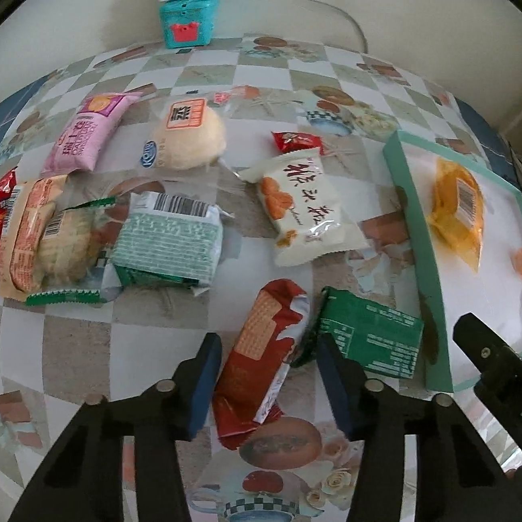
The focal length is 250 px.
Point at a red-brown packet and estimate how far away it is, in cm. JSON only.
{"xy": [251, 379], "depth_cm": 10.1}
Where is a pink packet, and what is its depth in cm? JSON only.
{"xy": [77, 149], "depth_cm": 13.6}
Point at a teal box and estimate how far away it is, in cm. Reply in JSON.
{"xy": [478, 294], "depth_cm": 17.8}
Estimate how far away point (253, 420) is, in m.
0.096
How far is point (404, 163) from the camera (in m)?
0.171
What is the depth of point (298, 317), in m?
0.110
